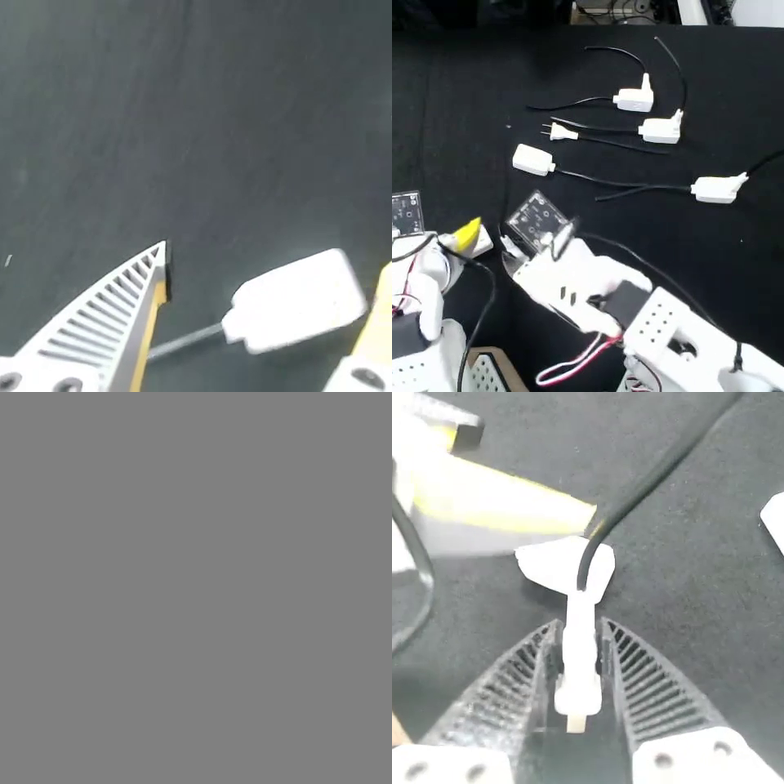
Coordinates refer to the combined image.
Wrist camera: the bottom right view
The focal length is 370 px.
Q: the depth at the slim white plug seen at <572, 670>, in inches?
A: Roughly 4.8 in.
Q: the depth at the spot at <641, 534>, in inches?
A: Roughly 9.1 in.
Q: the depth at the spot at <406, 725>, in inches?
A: Roughly 7.8 in.
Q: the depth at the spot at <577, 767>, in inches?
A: Roughly 7.2 in.
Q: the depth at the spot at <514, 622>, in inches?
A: Roughly 8.5 in.
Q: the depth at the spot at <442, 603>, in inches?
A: Roughly 8.9 in.
